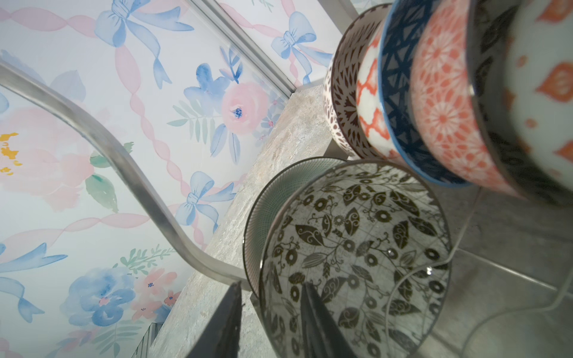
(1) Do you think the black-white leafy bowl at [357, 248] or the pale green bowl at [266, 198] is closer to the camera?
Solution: That's the pale green bowl.
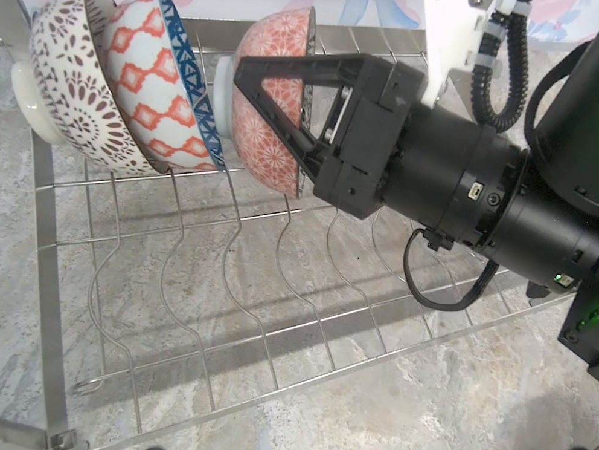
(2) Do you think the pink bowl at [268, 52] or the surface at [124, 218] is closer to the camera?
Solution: That's the pink bowl at [268, 52].
